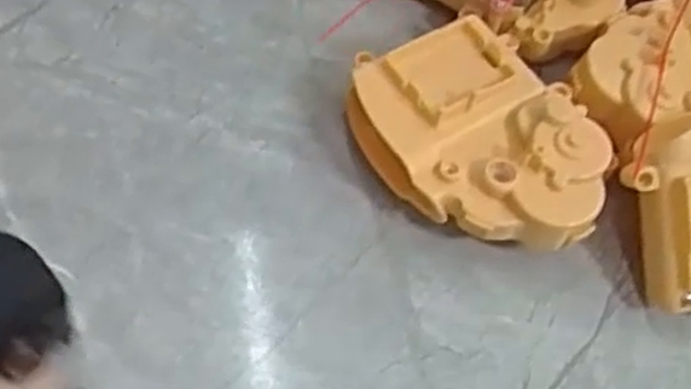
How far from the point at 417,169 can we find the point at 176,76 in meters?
0.111

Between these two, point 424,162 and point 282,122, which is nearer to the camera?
point 424,162

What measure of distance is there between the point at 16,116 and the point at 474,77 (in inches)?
7.05

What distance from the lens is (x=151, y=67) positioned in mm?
360

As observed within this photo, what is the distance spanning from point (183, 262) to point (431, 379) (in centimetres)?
9.9

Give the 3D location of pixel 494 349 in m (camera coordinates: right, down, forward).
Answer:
(0.053, 0.056, 0.318)

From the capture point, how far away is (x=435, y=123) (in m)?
0.326

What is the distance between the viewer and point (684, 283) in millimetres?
314

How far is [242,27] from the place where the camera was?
0.379m

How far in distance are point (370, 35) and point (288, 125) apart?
0.185 ft

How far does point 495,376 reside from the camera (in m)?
0.313

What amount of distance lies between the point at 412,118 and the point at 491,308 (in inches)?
2.97

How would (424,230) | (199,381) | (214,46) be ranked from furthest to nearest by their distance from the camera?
(214,46) > (424,230) > (199,381)

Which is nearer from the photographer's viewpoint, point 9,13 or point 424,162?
point 424,162

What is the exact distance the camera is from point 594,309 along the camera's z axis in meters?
0.331

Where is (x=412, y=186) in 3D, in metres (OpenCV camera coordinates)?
(0.024, -0.003, 0.319)

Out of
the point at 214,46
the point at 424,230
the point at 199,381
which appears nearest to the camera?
the point at 199,381

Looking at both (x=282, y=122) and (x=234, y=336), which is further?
(x=282, y=122)

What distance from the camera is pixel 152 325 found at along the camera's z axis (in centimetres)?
30.5

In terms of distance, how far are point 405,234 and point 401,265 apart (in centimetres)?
1.3

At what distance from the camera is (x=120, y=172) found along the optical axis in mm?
334

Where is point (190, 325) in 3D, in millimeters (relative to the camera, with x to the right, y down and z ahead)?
(-55, 46, 308)

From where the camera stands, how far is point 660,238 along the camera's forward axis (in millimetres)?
315
